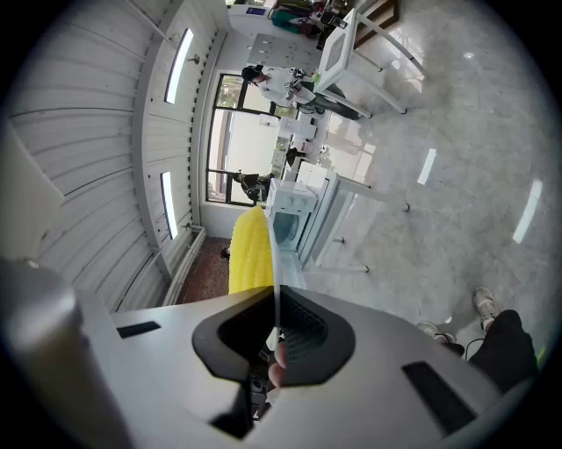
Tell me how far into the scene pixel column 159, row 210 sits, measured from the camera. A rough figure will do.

2.1 metres

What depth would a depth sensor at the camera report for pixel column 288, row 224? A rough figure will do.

1.1 metres

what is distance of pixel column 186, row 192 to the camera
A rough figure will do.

3.1 metres

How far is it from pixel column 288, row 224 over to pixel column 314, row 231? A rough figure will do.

0.4 metres

